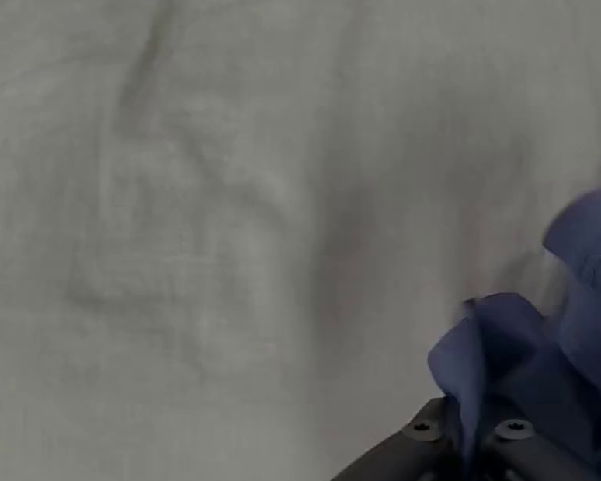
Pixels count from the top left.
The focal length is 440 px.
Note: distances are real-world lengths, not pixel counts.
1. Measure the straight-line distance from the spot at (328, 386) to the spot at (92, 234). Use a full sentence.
The Euclidean distance from the spot at (328, 386) to the spot at (92, 234) measures 12.3 cm.
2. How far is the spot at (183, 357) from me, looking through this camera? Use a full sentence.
From the viewpoint of this photo, the spot at (183, 357) is 15.9 cm away.
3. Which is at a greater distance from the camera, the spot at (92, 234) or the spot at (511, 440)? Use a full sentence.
Comparing the spot at (511, 440) and the spot at (92, 234), the more distant object is the spot at (92, 234).
